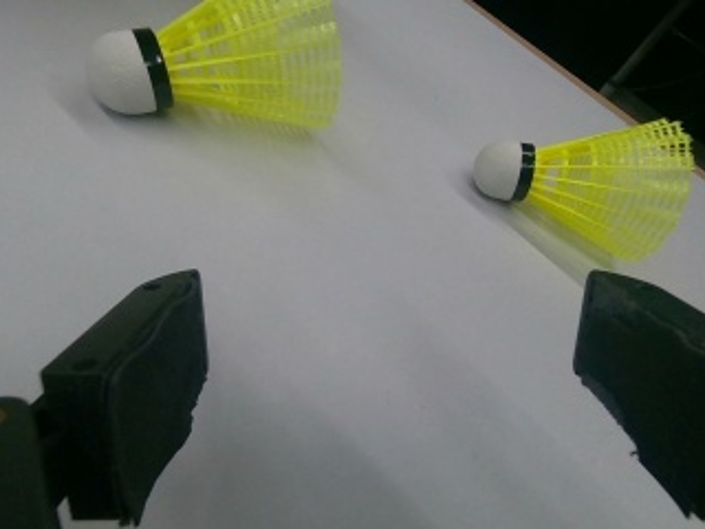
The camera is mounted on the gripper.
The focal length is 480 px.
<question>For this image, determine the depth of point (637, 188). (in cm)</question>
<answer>20 centimeters</answer>
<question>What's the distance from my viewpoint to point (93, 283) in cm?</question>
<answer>13 centimeters</answer>
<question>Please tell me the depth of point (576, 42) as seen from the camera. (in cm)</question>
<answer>145 centimeters</answer>
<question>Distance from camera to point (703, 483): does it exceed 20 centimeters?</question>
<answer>no</answer>
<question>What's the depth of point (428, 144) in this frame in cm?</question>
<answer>24 centimeters</answer>
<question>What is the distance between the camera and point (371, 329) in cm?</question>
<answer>15 centimeters</answer>
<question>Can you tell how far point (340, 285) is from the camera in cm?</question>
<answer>16 centimeters</answer>
